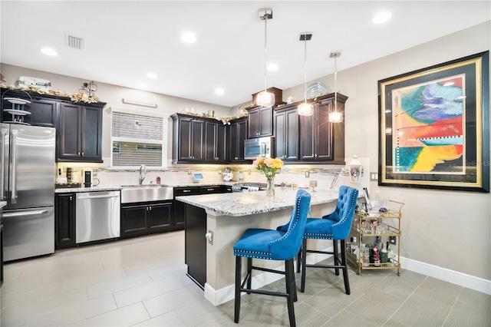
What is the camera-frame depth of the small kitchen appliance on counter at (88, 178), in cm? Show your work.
Opposite edges: (88, 168), (88, 187)
Physical size across the line of sight ≈ 34.2 cm
Apparent size = 187 - 168 = 19 px
Focal length ≈ 230 px
Depth = focal length · physical size / apparent size = 230 · 34.2 / 19 = 414.0 cm
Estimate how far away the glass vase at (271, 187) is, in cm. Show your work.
Opposite edges: (270, 177), (270, 196)
Physical size across the line of sight ≈ 26.1 cm
Apparent size = 196 - 177 = 19 px
Depth = focal length · physical size / apparent size = 230 · 26.1 / 19 = 315.9 cm
